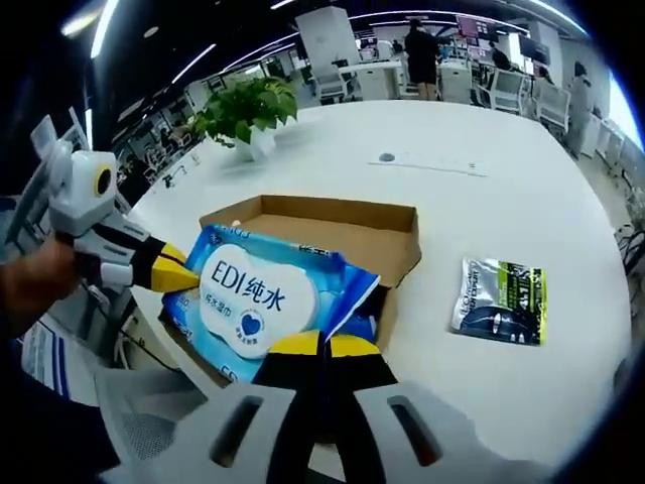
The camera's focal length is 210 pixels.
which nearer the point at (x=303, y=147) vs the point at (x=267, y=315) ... The point at (x=267, y=315)
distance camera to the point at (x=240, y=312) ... 13.4cm
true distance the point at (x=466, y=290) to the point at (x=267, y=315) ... 25.1cm
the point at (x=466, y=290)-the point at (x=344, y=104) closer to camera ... The point at (x=466, y=290)
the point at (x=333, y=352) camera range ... 8.7cm
